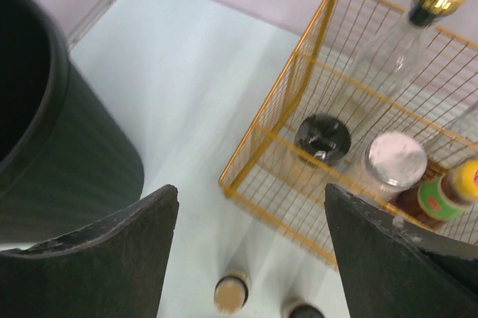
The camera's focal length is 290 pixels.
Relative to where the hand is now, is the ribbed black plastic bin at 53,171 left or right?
Left
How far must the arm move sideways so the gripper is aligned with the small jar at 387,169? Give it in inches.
5.1 in right
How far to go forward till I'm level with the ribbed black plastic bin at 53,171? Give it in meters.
0.058 m
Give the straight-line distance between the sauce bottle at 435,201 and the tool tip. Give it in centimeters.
21.2 cm
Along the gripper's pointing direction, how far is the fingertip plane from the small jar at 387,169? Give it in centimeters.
8.6 cm
